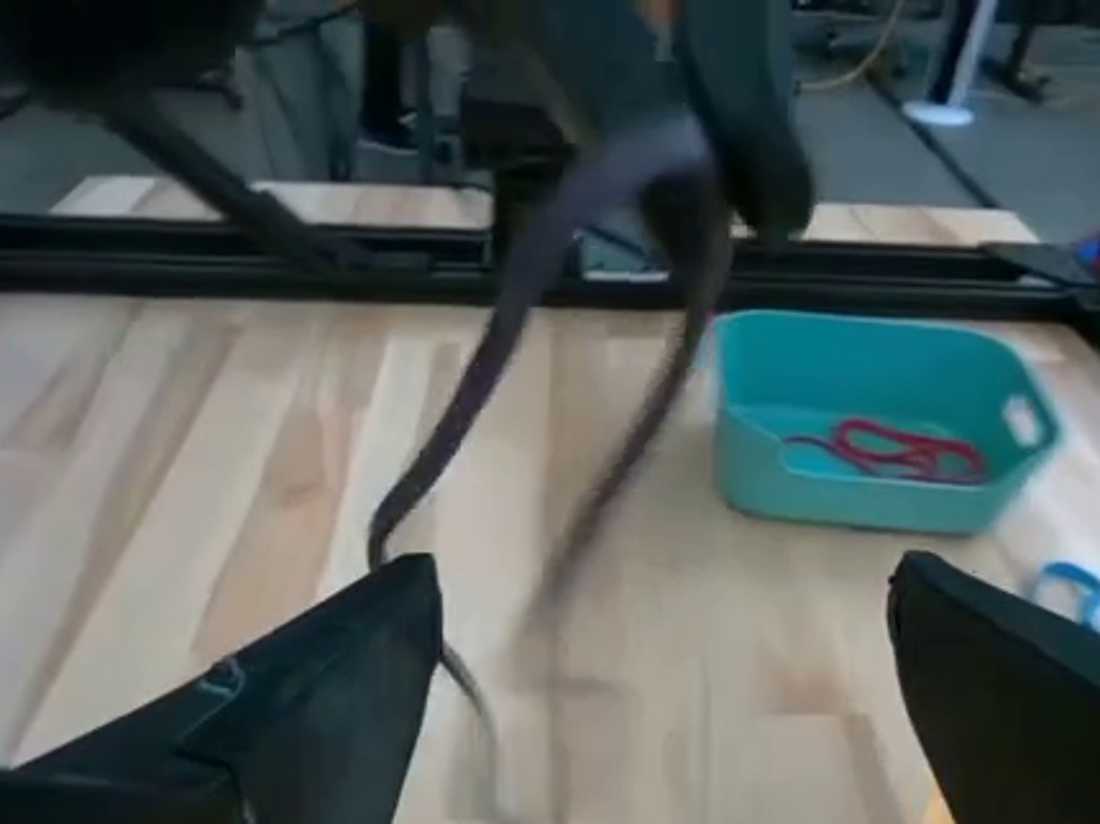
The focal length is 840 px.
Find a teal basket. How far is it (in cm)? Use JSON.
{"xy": [817, 369], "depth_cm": 44.4}
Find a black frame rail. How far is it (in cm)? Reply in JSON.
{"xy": [134, 257], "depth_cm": 52.7}
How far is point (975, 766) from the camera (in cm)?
8.7
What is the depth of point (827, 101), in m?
3.57
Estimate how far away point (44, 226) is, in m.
0.54
